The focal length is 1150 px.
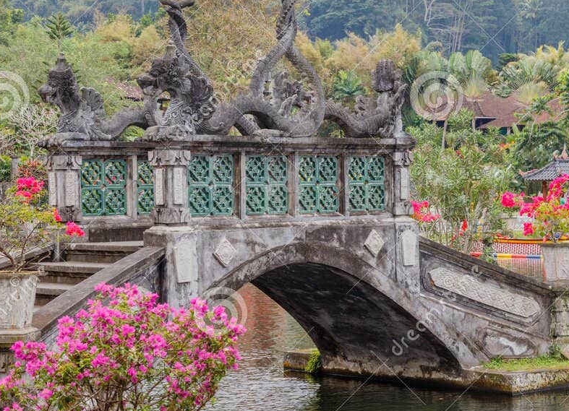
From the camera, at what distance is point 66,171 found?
1551 centimetres

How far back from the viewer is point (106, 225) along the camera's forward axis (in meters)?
16.0

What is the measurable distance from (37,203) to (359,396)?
552cm

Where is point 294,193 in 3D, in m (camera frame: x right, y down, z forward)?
(0.14, -0.16, 15.38)

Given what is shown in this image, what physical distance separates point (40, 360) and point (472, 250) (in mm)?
25077

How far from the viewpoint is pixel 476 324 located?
16990 millimetres

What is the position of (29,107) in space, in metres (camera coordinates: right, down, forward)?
(-11.75, -4.50, 53.62)

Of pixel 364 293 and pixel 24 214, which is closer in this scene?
pixel 24 214

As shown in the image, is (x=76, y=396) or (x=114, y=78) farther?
(x=114, y=78)

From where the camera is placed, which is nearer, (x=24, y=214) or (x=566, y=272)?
(x=24, y=214)

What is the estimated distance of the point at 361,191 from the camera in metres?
16.2

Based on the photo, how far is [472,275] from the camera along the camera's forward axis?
17.2 metres

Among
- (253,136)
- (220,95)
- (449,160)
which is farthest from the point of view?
(220,95)

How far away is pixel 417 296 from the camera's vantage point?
1656 centimetres

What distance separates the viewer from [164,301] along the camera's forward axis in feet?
45.4

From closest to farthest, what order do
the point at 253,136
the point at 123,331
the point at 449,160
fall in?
the point at 123,331, the point at 253,136, the point at 449,160

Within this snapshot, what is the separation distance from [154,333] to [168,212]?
23.9 feet

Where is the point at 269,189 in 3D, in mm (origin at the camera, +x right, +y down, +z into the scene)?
(-197, -208, 15117)

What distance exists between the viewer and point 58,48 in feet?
197

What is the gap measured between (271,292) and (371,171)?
8.15ft

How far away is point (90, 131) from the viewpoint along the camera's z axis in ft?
51.5

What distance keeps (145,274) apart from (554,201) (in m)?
9.99

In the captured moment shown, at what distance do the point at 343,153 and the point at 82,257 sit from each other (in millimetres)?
3824
